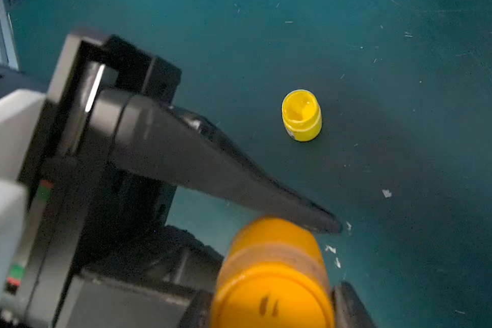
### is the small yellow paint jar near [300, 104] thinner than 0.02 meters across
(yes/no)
no

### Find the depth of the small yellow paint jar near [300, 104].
approximately 292 millimeters

